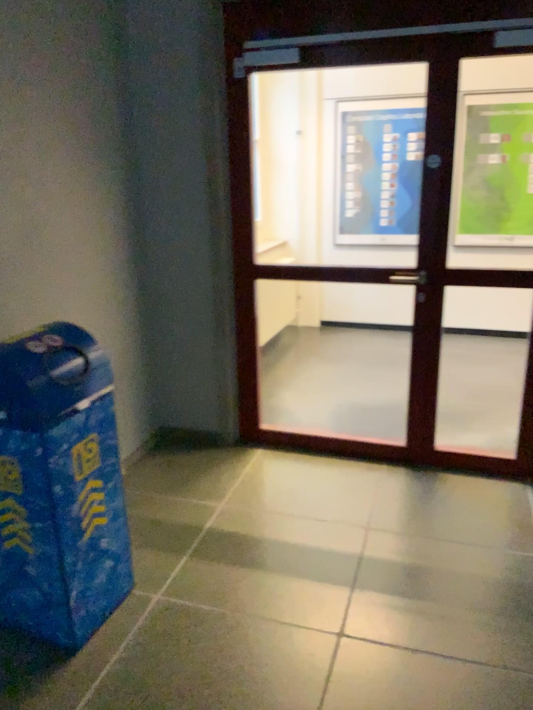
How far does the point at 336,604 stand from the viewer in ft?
7.46

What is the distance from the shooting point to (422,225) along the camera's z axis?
2975 mm

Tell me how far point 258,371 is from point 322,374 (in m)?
0.53

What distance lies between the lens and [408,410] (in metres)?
3.21

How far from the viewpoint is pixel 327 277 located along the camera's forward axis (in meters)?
3.31

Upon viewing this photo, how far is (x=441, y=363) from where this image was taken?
4.79 m

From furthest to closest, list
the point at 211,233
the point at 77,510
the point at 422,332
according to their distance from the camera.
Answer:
the point at 211,233 > the point at 422,332 > the point at 77,510

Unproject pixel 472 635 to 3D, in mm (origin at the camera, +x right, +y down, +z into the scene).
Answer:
(732, 1022, 2119)

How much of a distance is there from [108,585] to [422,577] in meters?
1.23

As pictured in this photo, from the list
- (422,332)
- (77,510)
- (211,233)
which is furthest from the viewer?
(211,233)

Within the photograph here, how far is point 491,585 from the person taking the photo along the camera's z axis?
236 centimetres

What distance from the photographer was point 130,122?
10.3ft

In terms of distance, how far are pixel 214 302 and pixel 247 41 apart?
1.35 metres

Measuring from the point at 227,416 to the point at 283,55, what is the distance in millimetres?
1970

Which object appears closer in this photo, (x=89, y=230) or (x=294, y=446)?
(x=89, y=230)

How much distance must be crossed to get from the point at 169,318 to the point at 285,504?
1.28 m

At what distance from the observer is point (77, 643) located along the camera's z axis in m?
2.11

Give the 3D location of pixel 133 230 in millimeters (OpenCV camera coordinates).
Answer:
(-717, -635, 3244)

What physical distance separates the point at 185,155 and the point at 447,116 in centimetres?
134

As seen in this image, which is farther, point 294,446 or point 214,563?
point 294,446

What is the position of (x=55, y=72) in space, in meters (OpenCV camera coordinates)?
(-0.89, -1.16, 2.53)

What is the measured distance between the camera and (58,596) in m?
2.07

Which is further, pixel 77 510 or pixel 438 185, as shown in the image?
pixel 438 185
